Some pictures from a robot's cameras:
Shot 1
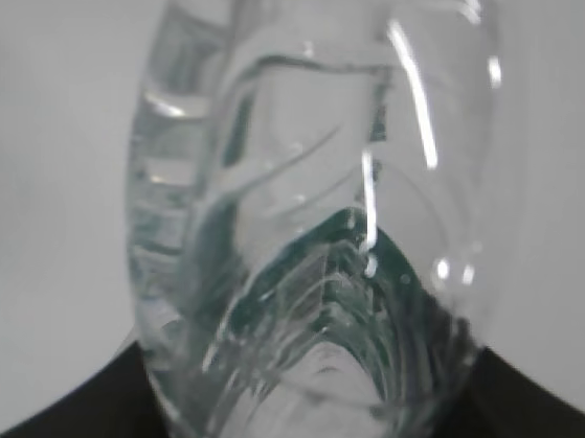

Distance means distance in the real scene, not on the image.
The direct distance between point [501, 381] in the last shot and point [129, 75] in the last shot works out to 35.5 cm.
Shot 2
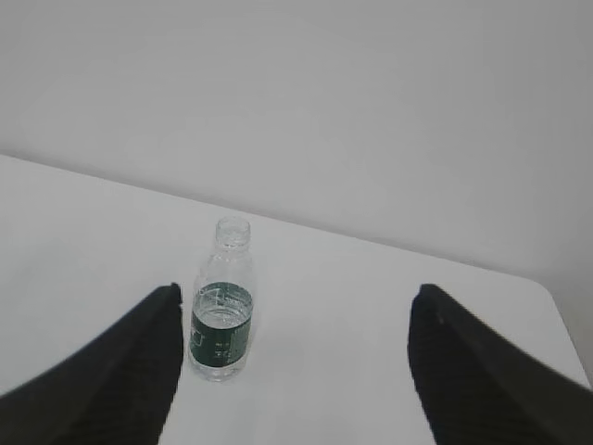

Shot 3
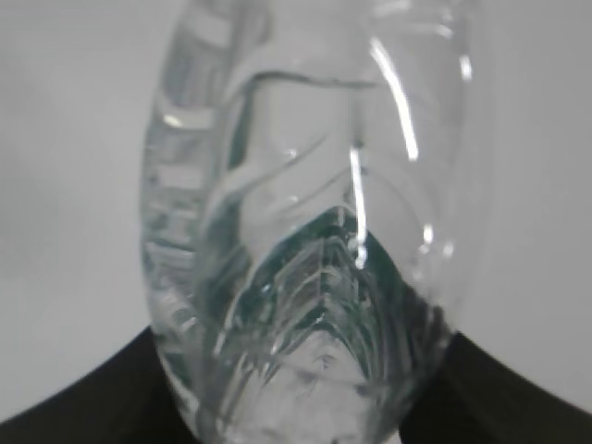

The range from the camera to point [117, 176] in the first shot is 40.9 cm.
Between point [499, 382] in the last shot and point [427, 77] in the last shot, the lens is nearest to point [499, 382] in the last shot.
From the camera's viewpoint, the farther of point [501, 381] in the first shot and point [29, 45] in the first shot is point [29, 45] in the first shot.
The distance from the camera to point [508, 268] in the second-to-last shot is 70.7 cm.
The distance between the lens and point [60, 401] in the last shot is 6.8 cm.
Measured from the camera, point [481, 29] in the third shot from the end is 33.9 cm away.
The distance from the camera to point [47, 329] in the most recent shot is 36.8 cm.
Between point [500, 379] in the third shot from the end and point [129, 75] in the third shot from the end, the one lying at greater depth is point [129, 75] in the third shot from the end.
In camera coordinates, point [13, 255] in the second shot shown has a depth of 55.9 cm.
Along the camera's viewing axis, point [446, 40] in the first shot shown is 34.4 cm out.
